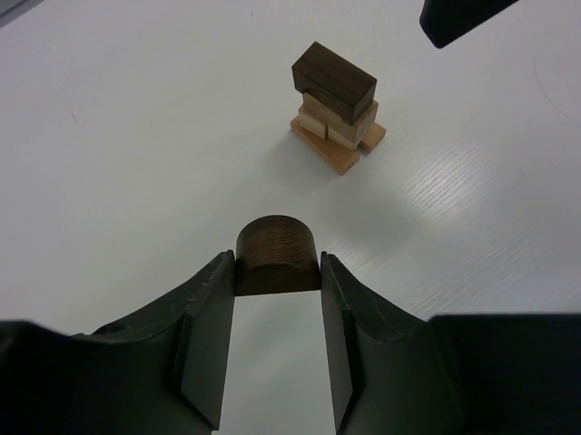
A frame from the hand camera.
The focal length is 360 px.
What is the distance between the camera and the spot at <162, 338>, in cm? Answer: roughly 6.7 cm
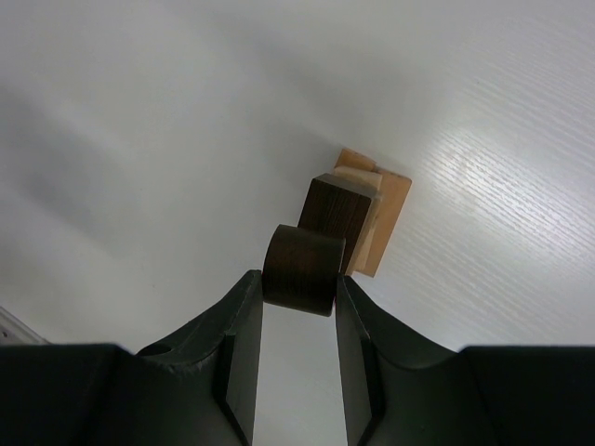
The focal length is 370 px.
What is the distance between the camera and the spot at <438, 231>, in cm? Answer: roughly 26.0 cm
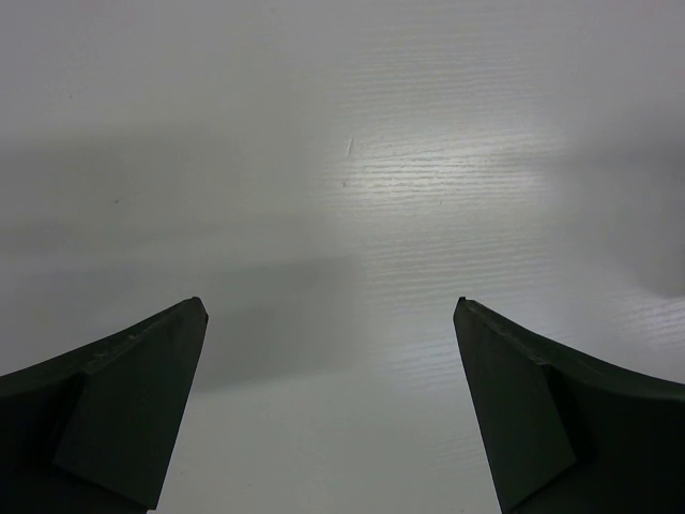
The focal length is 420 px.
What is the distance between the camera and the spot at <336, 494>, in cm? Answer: roughly 26.1 cm
